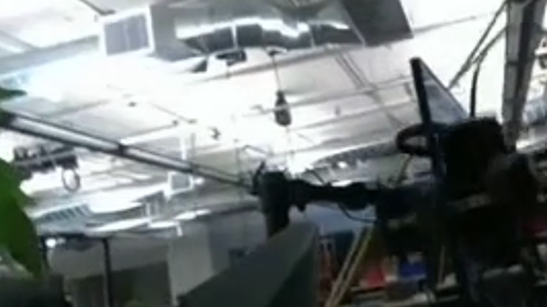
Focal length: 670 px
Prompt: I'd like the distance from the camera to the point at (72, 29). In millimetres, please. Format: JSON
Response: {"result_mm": 4026}

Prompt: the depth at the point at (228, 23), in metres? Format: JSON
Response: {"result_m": 3.567}

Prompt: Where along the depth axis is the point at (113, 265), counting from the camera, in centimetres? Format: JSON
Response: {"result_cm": 532.4}

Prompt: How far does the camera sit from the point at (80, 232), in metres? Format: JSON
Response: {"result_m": 5.320}

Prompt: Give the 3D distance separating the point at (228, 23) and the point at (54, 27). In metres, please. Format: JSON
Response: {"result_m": 1.079}

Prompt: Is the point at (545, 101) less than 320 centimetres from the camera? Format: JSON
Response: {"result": false}

